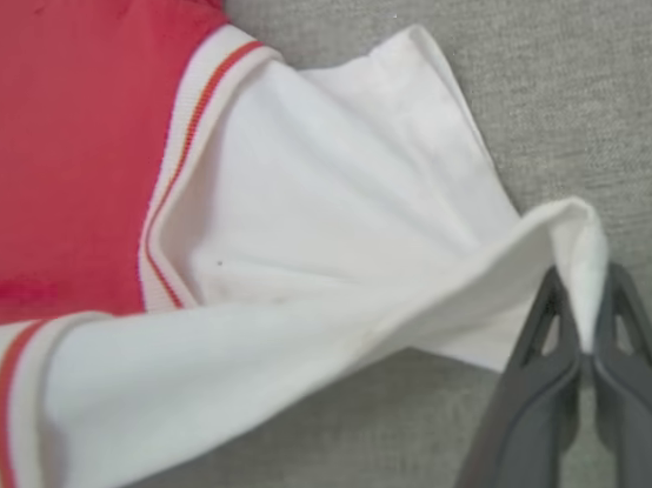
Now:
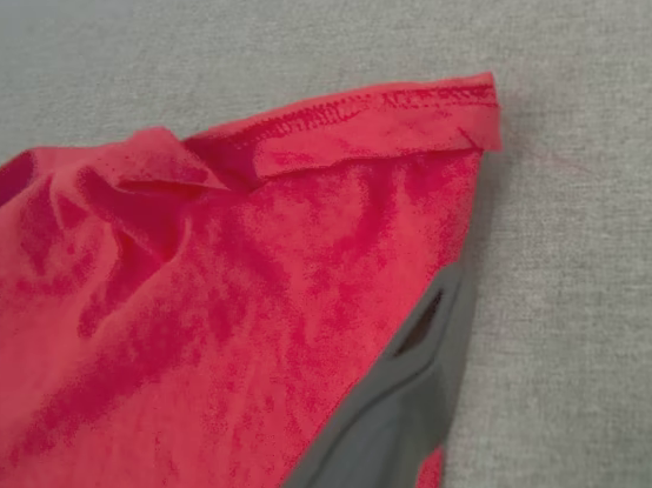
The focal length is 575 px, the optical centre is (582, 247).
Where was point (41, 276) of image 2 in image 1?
out of view
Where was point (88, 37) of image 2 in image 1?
out of view
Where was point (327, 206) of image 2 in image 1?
out of view
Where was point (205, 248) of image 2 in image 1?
out of view
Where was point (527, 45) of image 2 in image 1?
out of view
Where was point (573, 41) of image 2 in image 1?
out of view
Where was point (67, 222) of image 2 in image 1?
out of view
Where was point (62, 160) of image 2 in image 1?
out of view
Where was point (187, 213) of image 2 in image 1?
out of view
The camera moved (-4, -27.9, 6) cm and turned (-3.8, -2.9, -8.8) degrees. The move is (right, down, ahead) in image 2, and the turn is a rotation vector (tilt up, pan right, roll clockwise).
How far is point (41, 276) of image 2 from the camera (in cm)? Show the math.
Same point in image 1: out of view, so can't triangulate
Estimated depth ≈ 16.7 cm
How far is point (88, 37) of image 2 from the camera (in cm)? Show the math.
Same point in image 1: out of view, so can't triangulate
Estimated depth ≈ 23.7 cm
